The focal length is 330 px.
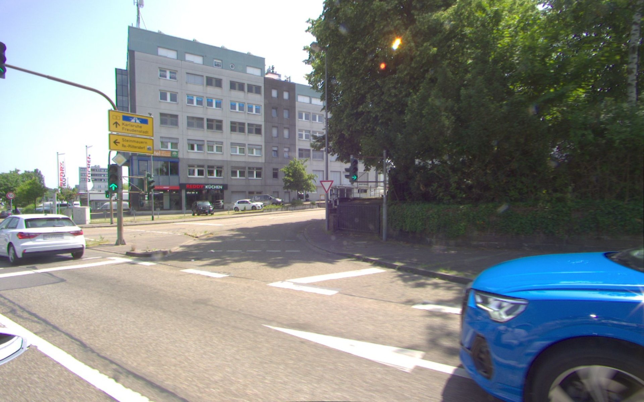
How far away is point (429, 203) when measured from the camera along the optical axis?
12.8 metres

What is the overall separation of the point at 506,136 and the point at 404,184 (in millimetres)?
5697

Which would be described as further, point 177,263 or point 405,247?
point 405,247

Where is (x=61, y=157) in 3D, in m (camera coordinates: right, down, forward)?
(-28.15, -5.18, 35.48)

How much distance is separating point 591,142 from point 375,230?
333 inches

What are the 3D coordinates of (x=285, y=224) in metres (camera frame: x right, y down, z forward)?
(-2.80, 1.31, 24.99)

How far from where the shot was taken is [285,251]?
12.0m

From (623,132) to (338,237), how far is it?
1077cm

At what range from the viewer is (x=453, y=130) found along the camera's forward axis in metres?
10.4

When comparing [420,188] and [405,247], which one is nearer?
[405,247]

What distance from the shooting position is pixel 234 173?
49.3 meters

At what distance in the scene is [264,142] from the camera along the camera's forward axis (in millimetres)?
51448

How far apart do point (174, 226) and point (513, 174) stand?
22.5 m

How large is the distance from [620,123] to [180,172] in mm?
45621

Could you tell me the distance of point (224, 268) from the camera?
28.3 ft

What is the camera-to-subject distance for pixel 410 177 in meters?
12.8

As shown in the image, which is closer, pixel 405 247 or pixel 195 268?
pixel 195 268

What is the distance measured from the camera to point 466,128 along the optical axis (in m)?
10.3

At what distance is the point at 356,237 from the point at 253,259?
6422 mm

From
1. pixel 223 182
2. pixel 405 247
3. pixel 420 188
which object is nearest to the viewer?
pixel 405 247

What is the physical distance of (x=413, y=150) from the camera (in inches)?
448

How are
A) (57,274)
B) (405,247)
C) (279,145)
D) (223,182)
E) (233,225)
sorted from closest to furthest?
(57,274)
(405,247)
(233,225)
(223,182)
(279,145)

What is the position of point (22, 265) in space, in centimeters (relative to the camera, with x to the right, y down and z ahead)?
(-832, 156, 914)
